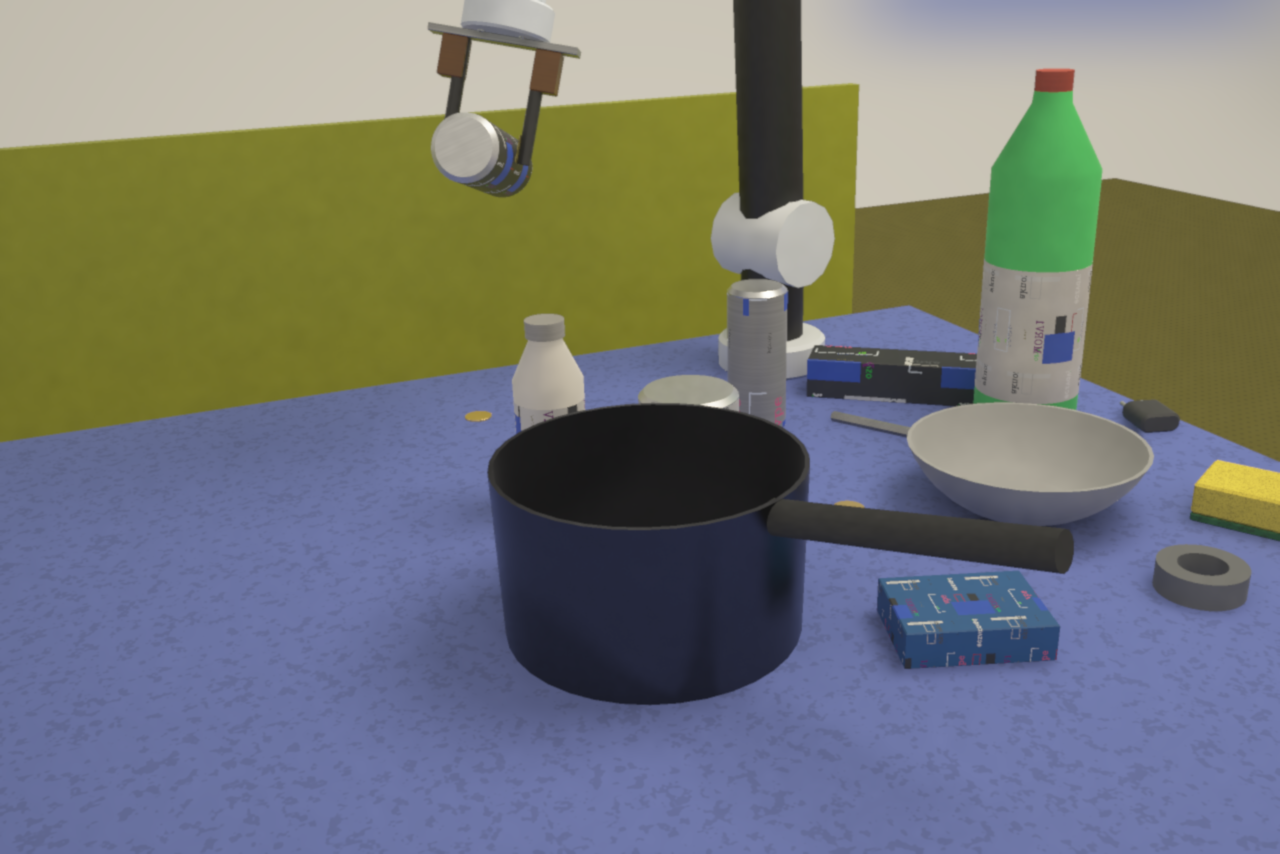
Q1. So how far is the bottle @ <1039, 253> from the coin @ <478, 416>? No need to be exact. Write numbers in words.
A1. five hundred twenty-seven millimetres

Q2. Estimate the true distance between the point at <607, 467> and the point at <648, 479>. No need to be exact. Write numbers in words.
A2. thirty-one millimetres

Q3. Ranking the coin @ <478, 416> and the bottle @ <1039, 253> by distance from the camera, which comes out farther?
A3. the coin

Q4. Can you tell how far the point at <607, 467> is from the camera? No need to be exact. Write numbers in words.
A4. eight hundred forty millimetres

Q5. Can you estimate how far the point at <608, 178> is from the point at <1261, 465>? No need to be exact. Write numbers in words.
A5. seven hundred seventy-seven millimetres

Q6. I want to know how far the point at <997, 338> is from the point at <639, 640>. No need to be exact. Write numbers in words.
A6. four hundred ninety-seven millimetres

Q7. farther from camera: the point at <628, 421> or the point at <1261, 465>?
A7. the point at <1261, 465>

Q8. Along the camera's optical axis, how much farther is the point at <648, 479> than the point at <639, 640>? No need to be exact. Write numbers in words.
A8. one hundred seventy-four millimetres

